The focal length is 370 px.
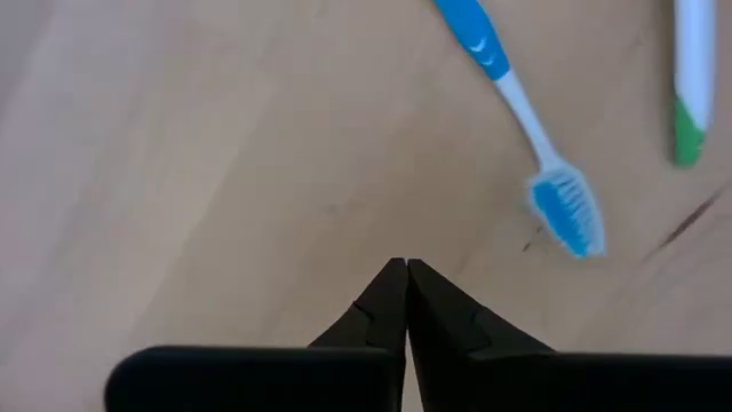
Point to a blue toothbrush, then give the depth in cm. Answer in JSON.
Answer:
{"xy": [566, 208], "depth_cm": 12.9}

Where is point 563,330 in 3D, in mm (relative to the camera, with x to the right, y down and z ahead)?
(71, 44, 136)

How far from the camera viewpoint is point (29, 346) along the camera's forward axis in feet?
0.546

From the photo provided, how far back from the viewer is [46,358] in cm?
16.6

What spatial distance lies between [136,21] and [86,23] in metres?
0.022

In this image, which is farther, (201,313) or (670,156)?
(201,313)

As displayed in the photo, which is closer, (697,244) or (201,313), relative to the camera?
(697,244)

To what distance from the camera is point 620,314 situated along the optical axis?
0.132 m

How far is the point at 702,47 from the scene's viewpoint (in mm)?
117

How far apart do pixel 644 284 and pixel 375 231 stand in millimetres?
98

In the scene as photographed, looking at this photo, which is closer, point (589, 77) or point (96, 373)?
point (589, 77)

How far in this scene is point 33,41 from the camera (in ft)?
0.486

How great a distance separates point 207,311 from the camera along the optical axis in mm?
153

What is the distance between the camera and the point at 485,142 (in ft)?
0.430

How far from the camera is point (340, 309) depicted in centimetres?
14.6

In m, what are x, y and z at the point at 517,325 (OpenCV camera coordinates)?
(0.055, 0.043, 0.138)

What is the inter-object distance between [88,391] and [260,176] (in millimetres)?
129

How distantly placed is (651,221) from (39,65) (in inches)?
9.51
